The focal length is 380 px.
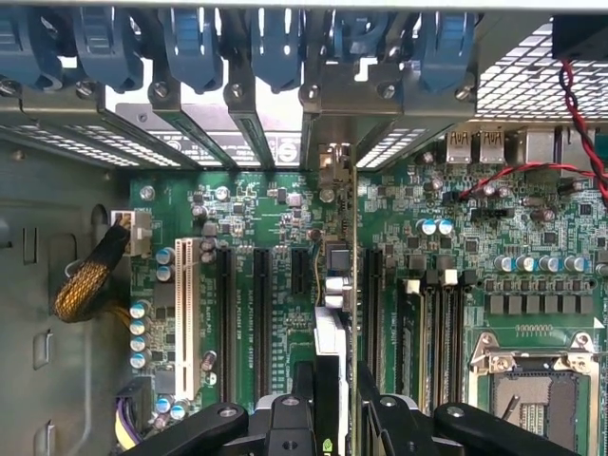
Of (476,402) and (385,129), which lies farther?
(476,402)

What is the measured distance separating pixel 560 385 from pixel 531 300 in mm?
53

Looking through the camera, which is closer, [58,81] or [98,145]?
[58,81]

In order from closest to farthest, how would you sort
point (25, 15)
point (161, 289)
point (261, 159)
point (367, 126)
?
1. point (25, 15)
2. point (367, 126)
3. point (261, 159)
4. point (161, 289)

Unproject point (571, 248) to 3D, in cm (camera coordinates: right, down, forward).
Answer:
(15.5, 0.9, 21.4)

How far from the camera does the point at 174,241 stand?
0.21 metres

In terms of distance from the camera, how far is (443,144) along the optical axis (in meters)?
0.20

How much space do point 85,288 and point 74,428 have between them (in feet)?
0.25

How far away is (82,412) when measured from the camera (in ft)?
0.57

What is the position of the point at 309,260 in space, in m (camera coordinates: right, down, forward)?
(0.003, 0.016, 0.210)

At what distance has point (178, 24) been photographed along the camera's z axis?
0.277 feet

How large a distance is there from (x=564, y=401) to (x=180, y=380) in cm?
21.8

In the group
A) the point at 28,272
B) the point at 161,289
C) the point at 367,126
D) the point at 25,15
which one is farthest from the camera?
the point at 161,289

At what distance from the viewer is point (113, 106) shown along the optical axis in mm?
104

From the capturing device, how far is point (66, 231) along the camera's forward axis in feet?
0.54

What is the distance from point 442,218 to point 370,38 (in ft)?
0.46

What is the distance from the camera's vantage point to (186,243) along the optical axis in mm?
196

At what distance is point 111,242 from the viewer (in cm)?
15.5

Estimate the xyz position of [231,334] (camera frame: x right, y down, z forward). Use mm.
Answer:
(-40, 58, 210)

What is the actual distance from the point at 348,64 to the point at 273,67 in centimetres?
2.2

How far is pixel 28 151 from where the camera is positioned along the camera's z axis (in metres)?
0.14

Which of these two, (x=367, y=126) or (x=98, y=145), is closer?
(x=367, y=126)
